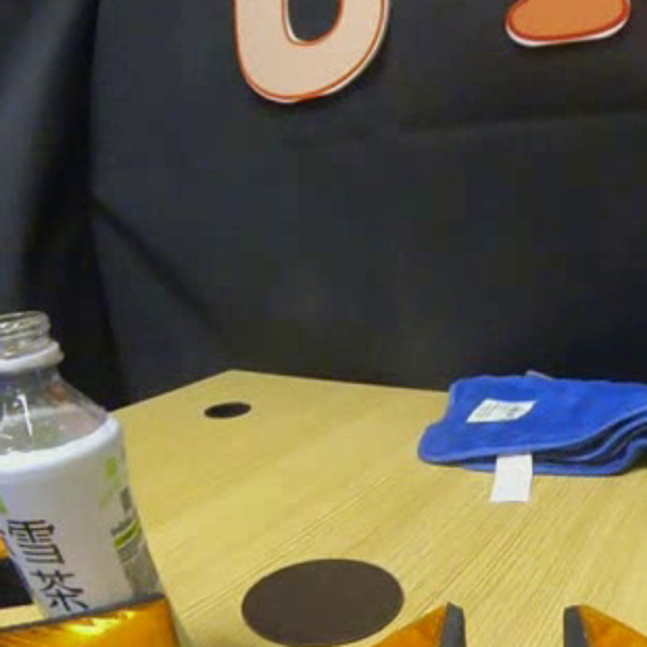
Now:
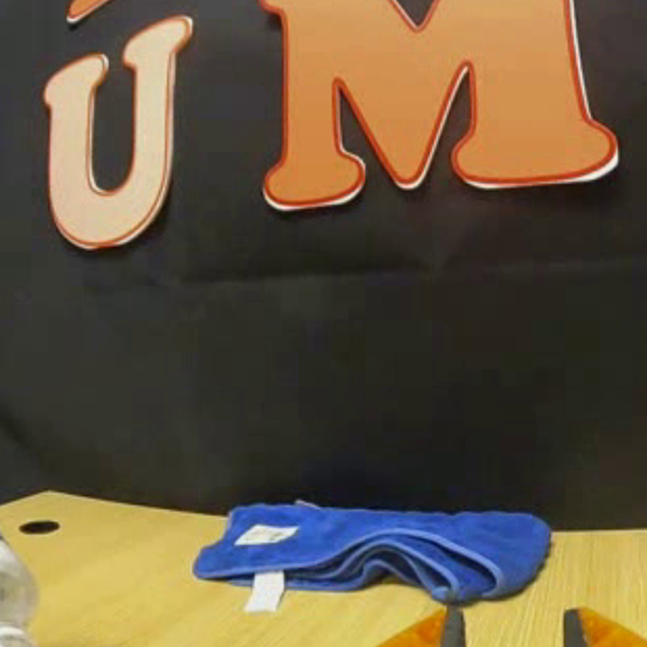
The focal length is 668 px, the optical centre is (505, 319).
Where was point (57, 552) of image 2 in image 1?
[249, 438]
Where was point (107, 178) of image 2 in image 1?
[308, 27]
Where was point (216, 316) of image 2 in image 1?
[448, 168]
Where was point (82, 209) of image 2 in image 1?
[278, 62]
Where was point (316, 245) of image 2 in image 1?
[569, 85]
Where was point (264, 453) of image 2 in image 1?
[497, 317]
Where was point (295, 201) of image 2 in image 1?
[545, 36]
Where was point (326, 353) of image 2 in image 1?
[582, 207]
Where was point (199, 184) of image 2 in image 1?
[422, 26]
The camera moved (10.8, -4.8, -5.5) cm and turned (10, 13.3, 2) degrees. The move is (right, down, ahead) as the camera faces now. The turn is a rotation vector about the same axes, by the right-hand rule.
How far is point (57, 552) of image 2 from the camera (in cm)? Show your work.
Match in image 1: (249, 438)
Lens distortion: too large to triangulate
Estimated depth: about 58.1 cm
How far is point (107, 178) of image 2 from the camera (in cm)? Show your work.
Match in image 1: (308, 27)
Lens distortion: too large to triangulate
Estimated depth: about 71.9 cm
